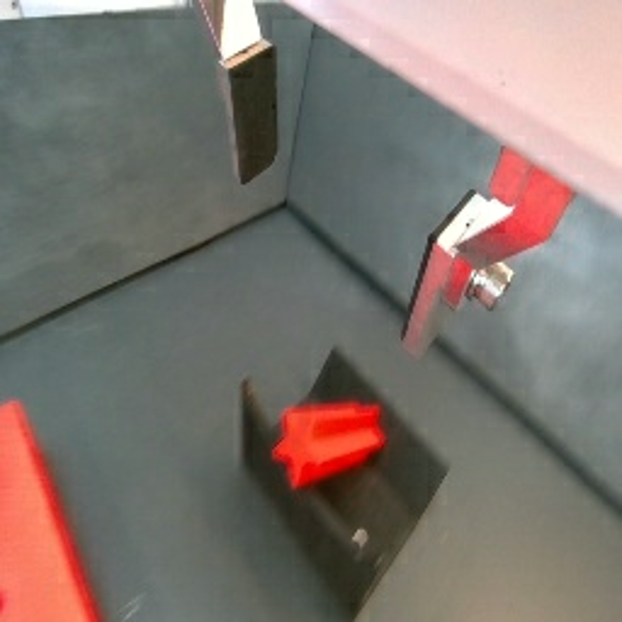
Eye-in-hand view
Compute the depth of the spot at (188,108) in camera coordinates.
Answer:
Looks like 450 mm.
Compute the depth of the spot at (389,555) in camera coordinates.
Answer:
Looks like 272 mm.
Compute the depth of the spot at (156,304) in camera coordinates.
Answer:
Looks like 398 mm.
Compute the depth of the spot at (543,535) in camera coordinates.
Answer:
Looks like 300 mm.
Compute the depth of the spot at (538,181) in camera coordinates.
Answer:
Looks like 84 mm.
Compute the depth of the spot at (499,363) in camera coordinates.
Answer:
Looks like 375 mm.
